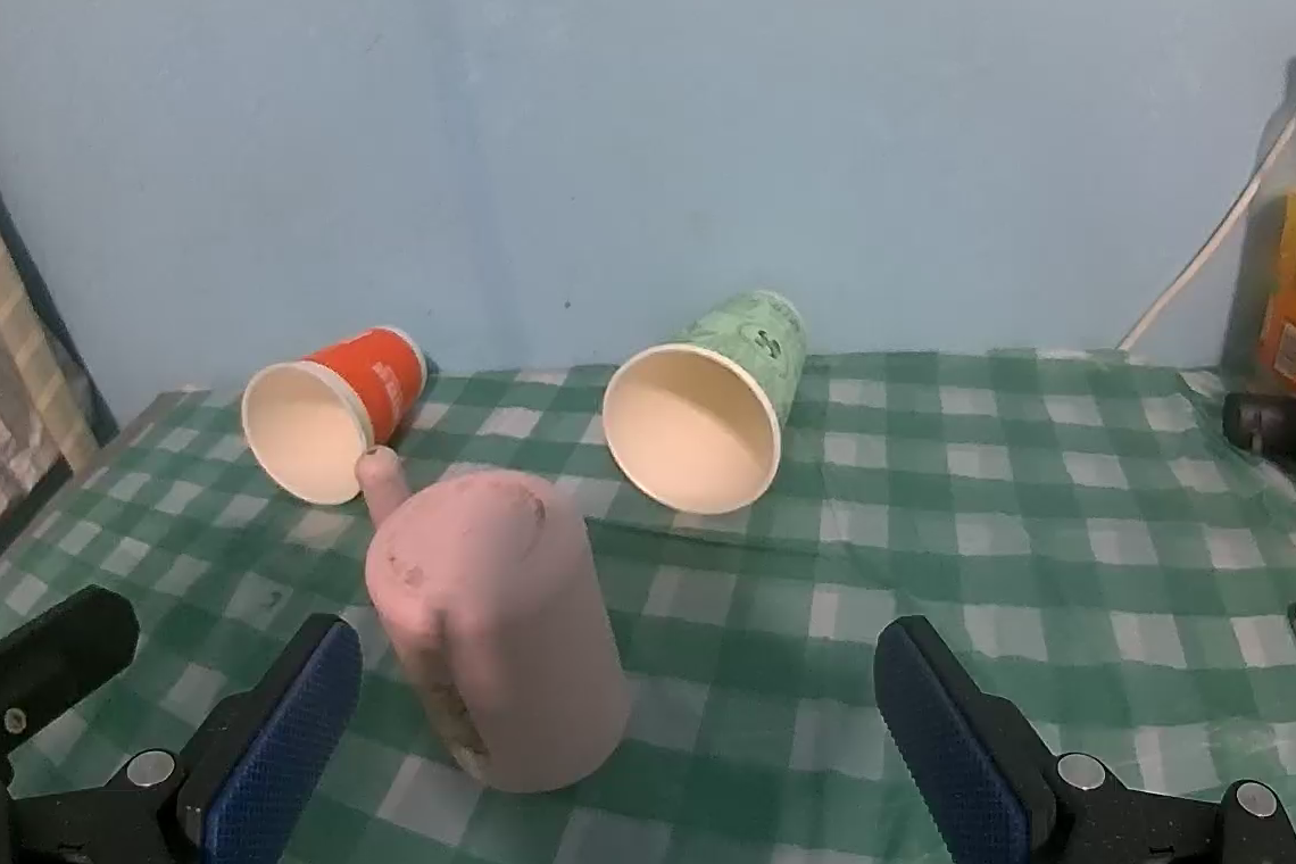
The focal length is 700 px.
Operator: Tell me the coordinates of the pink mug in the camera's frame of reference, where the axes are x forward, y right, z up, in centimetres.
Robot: 18.5, -3.8, -3.6
